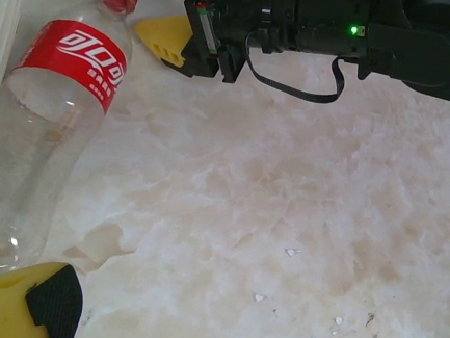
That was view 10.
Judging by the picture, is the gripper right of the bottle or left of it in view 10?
right
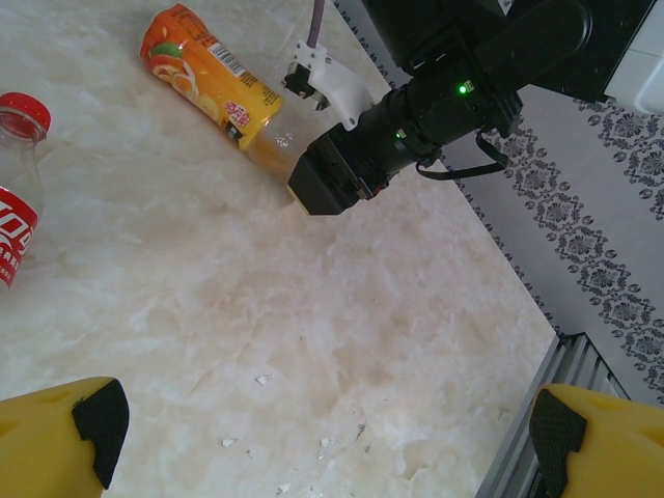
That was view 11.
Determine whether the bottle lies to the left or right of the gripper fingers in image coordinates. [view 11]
left
